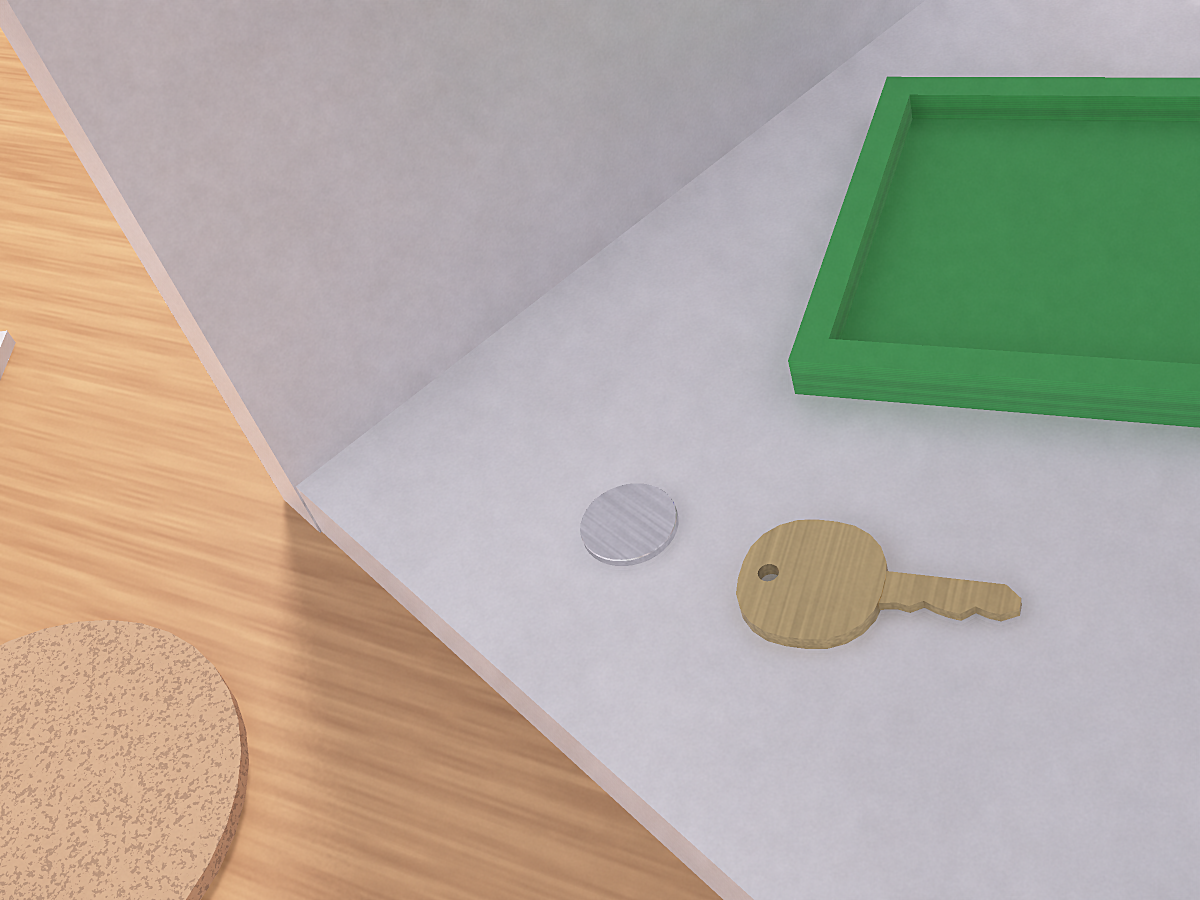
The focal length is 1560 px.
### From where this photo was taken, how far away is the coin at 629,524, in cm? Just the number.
30.9

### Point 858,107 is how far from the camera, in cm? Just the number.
38.3

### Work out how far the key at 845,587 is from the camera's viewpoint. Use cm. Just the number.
28.5

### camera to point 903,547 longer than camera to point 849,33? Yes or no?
No

